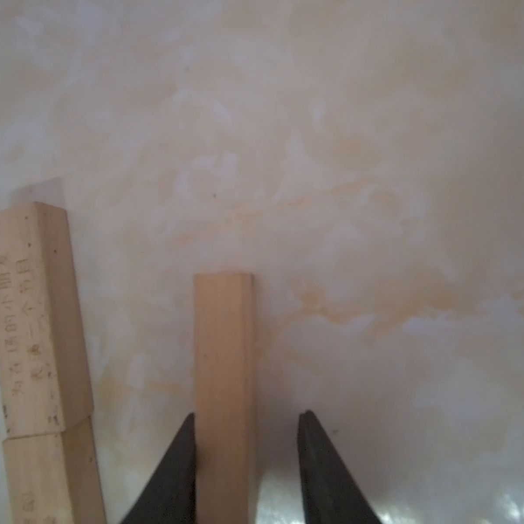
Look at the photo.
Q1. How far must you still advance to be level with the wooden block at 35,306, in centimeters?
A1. Looks like 2.3 cm.

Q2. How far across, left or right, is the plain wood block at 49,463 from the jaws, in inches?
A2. 2.7 in to the left, more or less.

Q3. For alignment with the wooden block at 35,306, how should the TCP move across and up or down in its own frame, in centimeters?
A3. To center the wooden block at 35,306 on the tool axis, the gripper moves 7.5 cm to the left and 2.8 cm up.

